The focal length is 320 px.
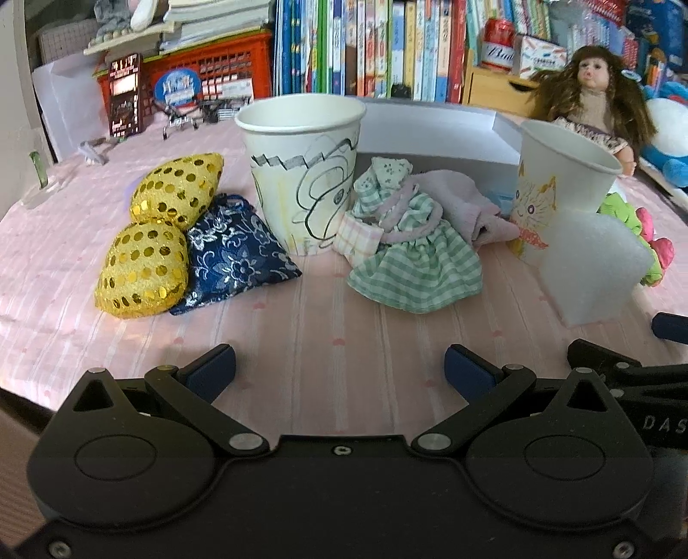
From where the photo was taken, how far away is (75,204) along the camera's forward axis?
0.905 feet

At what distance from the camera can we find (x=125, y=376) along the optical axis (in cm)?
13.8

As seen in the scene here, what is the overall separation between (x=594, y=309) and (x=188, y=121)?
566mm

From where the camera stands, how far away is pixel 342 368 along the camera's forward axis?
0.150m

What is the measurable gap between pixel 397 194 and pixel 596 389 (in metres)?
0.140

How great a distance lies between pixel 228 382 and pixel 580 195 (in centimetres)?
22.0

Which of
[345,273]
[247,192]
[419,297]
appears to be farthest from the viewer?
[247,192]

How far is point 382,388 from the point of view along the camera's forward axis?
0.143m

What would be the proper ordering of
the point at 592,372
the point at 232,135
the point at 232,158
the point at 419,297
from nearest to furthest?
the point at 592,372 < the point at 419,297 < the point at 232,158 < the point at 232,135

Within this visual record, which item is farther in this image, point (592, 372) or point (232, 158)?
point (232, 158)

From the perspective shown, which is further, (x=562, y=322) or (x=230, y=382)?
(x=562, y=322)

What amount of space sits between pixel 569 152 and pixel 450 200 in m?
0.113

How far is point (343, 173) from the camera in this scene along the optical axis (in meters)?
0.178

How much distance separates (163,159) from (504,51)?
24.14 inches

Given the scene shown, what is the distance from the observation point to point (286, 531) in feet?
0.122

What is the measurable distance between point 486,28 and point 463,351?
0.643 m

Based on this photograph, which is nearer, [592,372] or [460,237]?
[592,372]

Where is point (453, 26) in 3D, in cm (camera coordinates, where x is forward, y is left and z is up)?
(45.6, -21.2, 46.9)

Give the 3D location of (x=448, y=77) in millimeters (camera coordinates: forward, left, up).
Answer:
(537, -213, 389)

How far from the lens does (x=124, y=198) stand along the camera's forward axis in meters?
0.276

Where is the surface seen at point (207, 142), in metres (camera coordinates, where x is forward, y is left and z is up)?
(0.374, 0.179, 0.170)

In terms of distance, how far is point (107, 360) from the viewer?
0.143 meters

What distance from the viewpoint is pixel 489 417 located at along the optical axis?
0.065 metres
